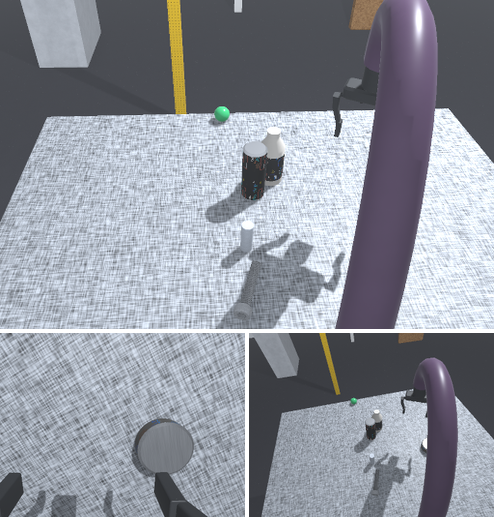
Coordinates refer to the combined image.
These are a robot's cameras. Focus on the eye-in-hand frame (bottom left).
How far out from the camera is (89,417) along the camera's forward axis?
12.82 inches

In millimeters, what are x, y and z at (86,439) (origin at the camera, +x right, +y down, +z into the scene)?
(-60, 25, 334)

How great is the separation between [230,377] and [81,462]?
0.268 meters

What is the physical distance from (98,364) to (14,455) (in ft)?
0.664

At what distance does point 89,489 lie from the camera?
357 mm

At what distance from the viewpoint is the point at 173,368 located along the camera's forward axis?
1.058 ft

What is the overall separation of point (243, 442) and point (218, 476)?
70 millimetres

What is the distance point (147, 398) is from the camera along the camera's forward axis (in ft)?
1.079

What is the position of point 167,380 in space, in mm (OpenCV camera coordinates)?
(67, -67, 326)

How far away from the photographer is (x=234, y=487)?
386 millimetres

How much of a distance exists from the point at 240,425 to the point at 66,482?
11.90 inches

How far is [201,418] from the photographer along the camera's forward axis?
0.347 m

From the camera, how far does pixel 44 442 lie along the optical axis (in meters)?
0.327

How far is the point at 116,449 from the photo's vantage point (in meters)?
0.344

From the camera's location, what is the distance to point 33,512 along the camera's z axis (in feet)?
1.169

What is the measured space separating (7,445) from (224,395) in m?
0.355

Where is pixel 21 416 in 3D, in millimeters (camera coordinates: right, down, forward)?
(-161, -14, 313)
